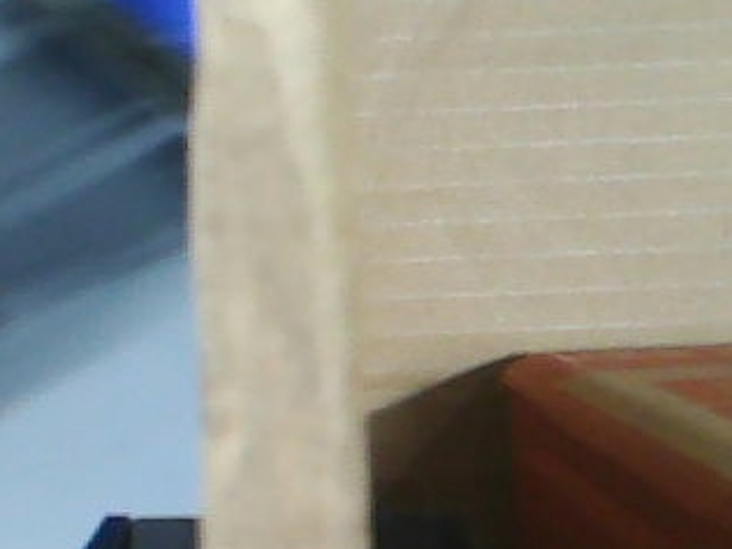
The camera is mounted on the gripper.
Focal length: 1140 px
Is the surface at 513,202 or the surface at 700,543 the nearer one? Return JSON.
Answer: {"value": "surface at 700,543"}
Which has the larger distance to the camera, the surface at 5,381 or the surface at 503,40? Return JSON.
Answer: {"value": "surface at 5,381"}
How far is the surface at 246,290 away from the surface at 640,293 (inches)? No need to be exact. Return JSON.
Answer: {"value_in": 7}
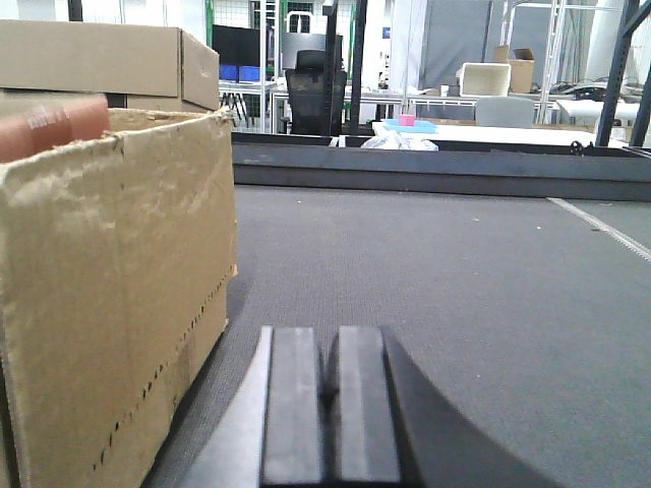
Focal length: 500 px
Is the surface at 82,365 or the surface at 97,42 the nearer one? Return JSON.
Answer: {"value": "surface at 82,365"}
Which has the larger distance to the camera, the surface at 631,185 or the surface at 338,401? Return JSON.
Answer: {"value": "surface at 631,185"}
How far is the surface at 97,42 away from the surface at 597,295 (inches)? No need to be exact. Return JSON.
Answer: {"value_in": 37}
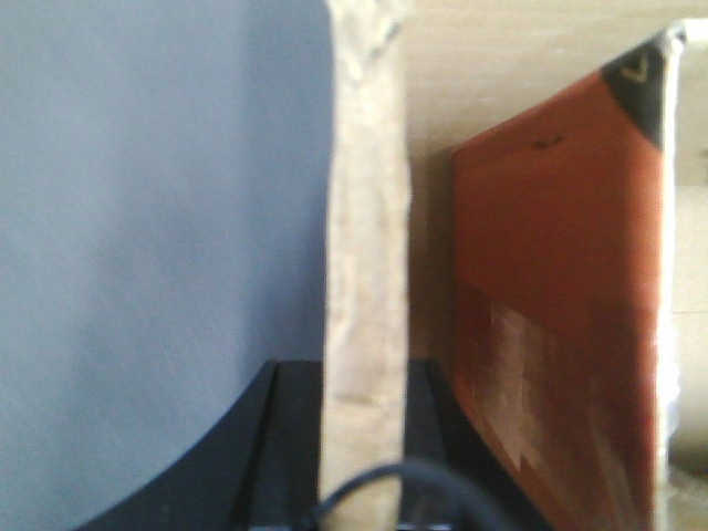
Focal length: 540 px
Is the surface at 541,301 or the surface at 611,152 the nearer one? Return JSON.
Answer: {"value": "surface at 611,152"}
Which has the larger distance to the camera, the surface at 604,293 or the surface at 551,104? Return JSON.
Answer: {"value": "surface at 551,104"}
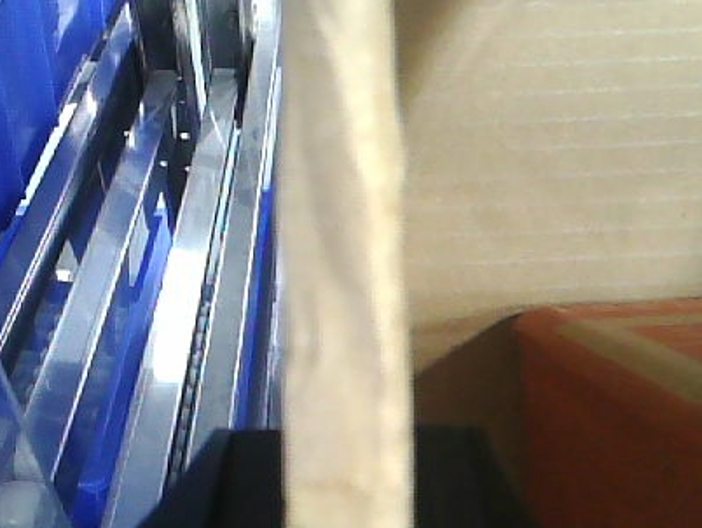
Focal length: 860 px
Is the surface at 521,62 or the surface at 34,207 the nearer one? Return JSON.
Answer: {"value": "surface at 521,62"}
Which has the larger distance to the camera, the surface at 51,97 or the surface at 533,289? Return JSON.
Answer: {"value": "surface at 51,97"}
